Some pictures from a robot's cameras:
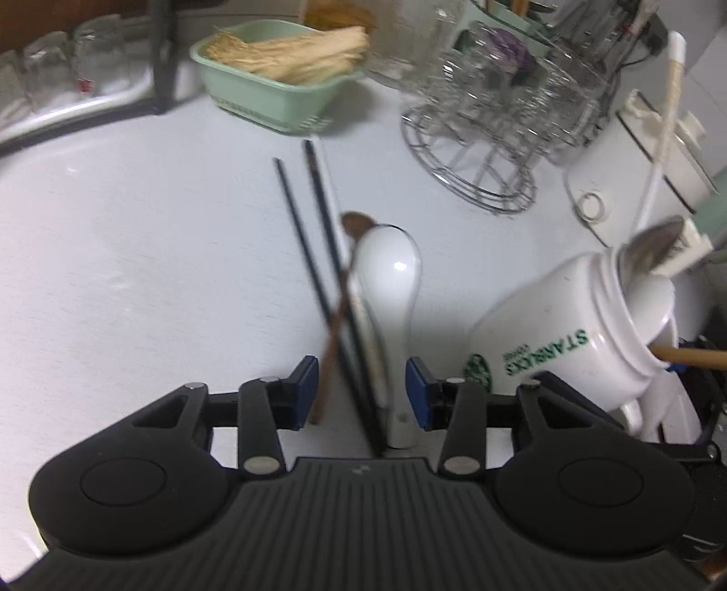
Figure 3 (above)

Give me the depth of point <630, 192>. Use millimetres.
297 millimeters
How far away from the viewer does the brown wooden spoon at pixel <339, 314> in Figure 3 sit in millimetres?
207 millimeters
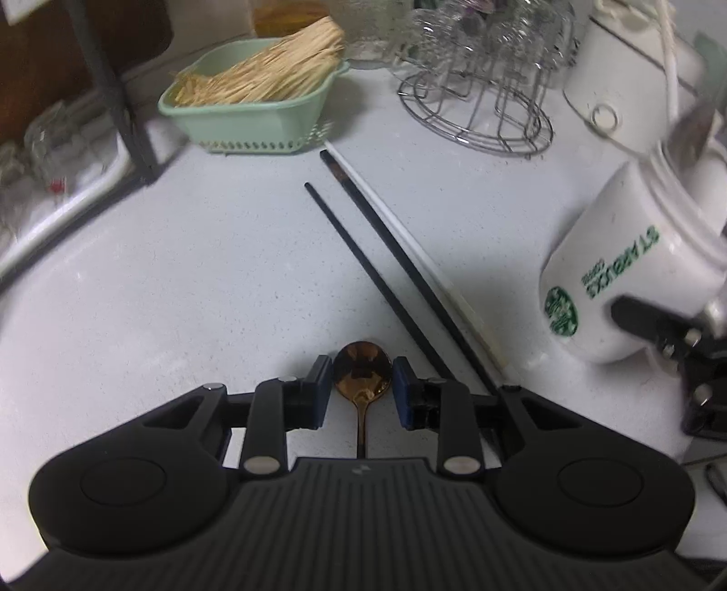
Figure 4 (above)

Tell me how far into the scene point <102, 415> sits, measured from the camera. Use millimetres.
152 millimeters
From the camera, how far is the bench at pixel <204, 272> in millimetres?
203 millimeters
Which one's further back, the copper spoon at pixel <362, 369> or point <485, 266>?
Point <485, 266>
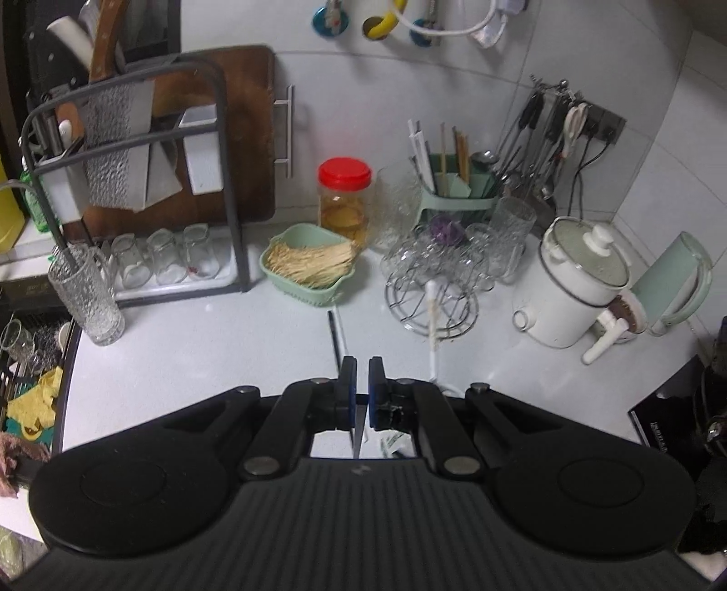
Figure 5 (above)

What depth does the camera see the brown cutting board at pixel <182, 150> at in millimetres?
372 millimeters
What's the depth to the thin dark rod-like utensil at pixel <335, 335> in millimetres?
526 millimeters
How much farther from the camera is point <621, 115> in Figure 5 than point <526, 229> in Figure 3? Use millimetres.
315 millimeters
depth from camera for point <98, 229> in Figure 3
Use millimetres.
183 millimeters
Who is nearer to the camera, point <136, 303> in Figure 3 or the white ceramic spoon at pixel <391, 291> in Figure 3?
Point <136, 303> in Figure 3
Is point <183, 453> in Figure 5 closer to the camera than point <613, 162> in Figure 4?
Yes
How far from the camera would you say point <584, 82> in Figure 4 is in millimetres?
305 millimeters
